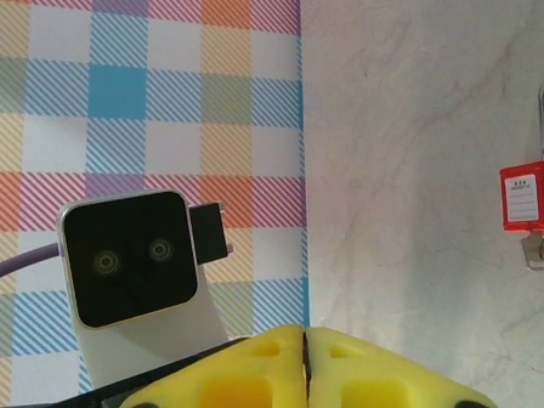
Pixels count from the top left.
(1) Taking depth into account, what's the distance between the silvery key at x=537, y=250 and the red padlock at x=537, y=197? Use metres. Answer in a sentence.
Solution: The straight-line distance between the silvery key at x=537, y=250 and the red padlock at x=537, y=197 is 0.040m.
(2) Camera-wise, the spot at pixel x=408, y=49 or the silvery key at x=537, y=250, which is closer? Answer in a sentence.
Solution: Depth-wise, of the spot at pixel x=408, y=49 and the silvery key at x=537, y=250, the nearer is the silvery key at x=537, y=250.
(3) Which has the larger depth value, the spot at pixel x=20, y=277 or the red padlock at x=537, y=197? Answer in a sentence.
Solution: Of the spot at pixel x=20, y=277 and the red padlock at x=537, y=197, the one sitting further away is the spot at pixel x=20, y=277.
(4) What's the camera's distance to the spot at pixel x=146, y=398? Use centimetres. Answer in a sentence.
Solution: The z-distance from the camera to the spot at pixel x=146, y=398 is 6.9cm.
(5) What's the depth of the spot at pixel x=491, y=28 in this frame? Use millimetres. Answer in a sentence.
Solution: Seen from the camera, the spot at pixel x=491, y=28 lies at a depth of 364mm.
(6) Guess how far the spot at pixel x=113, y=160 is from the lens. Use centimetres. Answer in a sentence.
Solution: The z-distance from the camera to the spot at pixel x=113, y=160 is 75.4cm.
